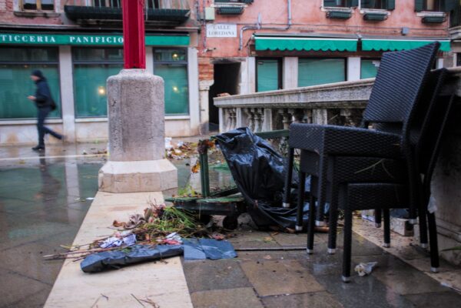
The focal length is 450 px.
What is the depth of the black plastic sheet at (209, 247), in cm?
334.4
